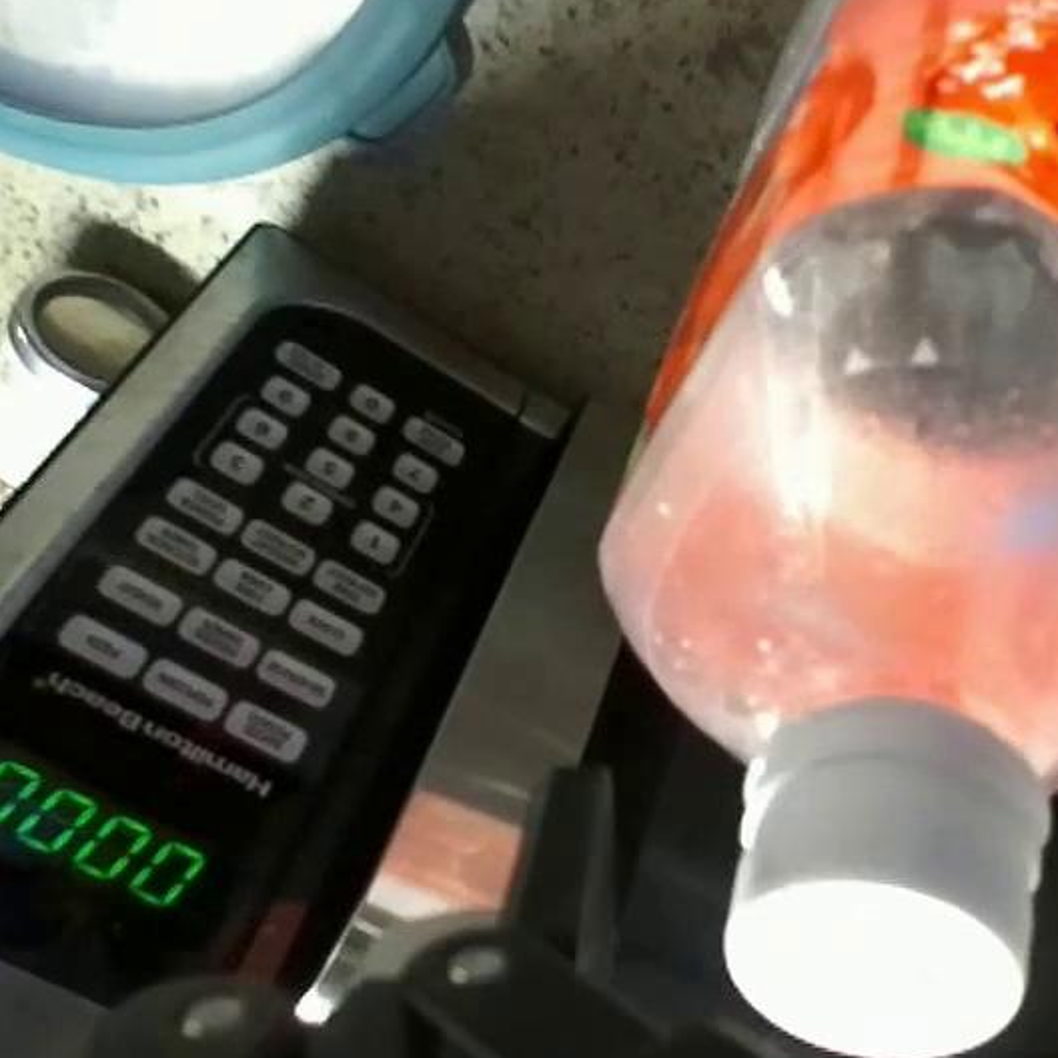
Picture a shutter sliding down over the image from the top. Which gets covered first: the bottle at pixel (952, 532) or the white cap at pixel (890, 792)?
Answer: the bottle
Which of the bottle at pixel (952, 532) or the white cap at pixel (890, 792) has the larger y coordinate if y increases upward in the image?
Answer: the bottle
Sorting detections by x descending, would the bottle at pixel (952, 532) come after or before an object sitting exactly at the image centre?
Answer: before
